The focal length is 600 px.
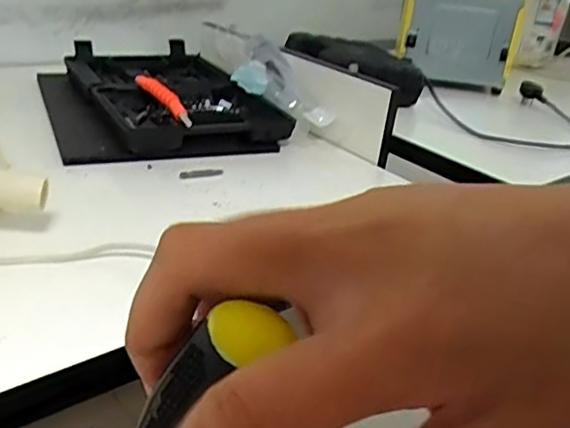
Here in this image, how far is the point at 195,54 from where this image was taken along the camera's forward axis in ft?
3.20

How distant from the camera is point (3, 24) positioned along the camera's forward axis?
0.93 m

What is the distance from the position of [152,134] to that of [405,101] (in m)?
0.48

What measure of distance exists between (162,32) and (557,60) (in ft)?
2.93

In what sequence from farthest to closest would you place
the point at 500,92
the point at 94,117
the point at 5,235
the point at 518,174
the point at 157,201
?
the point at 500,92, the point at 518,174, the point at 94,117, the point at 157,201, the point at 5,235

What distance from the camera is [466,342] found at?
12.2 centimetres

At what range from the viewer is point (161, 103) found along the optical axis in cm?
70.7

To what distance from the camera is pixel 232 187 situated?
0.64 m

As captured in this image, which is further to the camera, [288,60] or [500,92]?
[500,92]

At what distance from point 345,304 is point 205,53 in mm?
830

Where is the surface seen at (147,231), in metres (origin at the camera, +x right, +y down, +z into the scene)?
(-0.139, 0.017, 0.602)

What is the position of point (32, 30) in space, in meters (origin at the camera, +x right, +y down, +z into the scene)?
(-0.394, -0.286, 0.927)

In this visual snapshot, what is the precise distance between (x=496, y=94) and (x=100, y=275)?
830 mm

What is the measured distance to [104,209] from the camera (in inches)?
24.10

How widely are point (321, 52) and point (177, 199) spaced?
516mm

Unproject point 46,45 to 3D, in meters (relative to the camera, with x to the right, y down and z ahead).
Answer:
(-0.378, -0.267, 0.942)

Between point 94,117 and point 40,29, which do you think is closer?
point 94,117

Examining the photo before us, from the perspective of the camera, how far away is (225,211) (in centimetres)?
59.9

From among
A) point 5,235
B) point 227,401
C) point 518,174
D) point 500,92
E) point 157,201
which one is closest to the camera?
point 227,401

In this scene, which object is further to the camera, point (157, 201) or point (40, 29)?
point (40, 29)

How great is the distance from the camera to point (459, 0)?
981 millimetres

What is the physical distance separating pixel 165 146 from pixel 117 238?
11.7cm

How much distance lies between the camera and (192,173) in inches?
25.00
